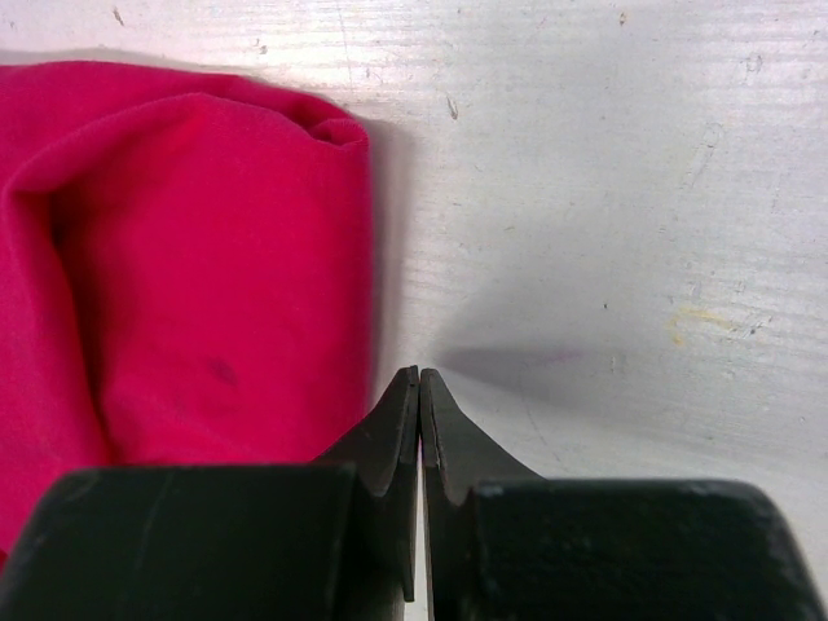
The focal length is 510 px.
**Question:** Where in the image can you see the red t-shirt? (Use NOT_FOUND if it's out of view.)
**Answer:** (x=194, y=259)

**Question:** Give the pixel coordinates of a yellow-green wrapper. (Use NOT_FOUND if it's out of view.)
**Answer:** NOT_FOUND

